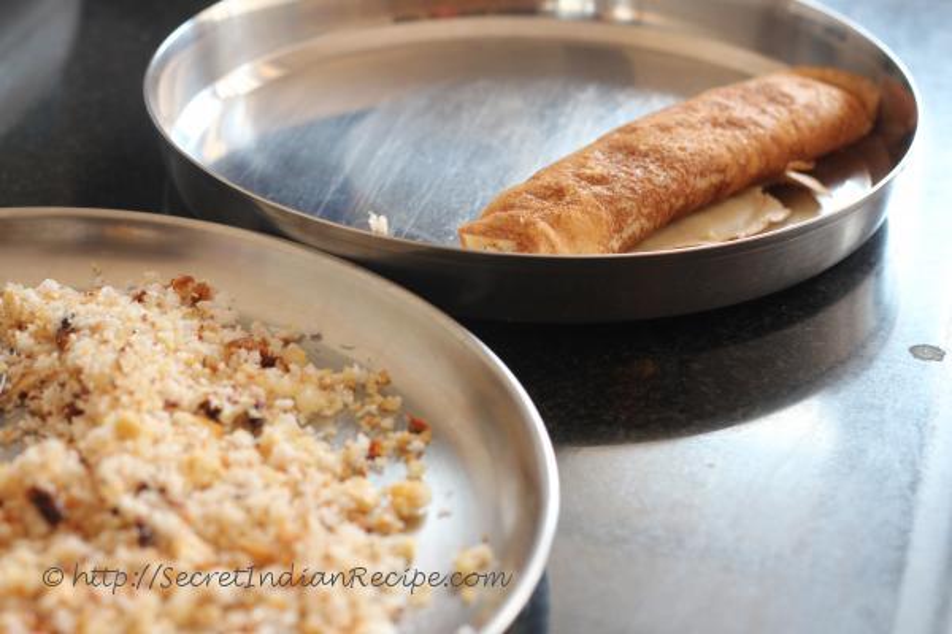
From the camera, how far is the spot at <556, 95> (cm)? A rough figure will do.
Approx. 73 cm.

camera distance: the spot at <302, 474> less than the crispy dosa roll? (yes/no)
Yes.

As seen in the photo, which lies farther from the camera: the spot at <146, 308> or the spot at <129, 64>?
The spot at <129, 64>.

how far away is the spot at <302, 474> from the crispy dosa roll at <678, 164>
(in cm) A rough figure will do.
Approx. 19 cm.

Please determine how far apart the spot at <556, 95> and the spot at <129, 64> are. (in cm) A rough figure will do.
Approx. 17 cm.

